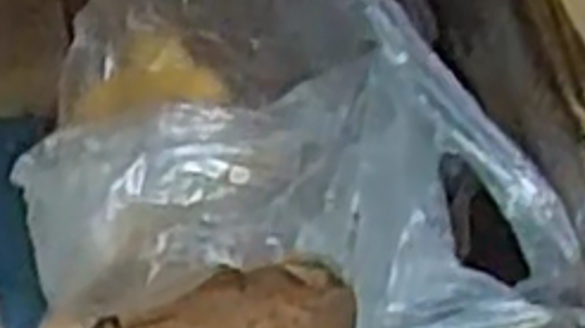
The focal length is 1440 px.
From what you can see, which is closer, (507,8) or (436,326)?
(436,326)

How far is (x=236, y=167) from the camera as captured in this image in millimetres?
490

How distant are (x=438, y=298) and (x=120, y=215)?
0.110 m

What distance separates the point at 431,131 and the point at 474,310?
58 millimetres

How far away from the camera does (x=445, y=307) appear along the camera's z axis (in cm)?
44.4

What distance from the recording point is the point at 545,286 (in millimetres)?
464

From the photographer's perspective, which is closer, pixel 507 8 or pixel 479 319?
pixel 479 319

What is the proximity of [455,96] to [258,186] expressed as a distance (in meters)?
0.074

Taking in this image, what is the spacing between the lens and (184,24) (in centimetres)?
54.7

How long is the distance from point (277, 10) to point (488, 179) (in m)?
0.110

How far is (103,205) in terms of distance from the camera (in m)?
0.478

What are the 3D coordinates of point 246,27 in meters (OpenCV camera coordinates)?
(-0.017, -0.050, 0.528)

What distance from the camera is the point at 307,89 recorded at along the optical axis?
20.77 inches

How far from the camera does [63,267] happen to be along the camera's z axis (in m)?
0.498

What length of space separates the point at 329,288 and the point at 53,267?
0.109 metres

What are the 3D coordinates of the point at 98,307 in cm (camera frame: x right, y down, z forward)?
(-6.5, 4.9, 50.0)

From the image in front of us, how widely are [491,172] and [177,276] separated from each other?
0.110 metres

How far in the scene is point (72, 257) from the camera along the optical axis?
0.494m

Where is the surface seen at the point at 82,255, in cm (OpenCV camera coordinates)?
(-7.0, 3.1, 49.1)

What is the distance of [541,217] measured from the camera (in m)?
0.461
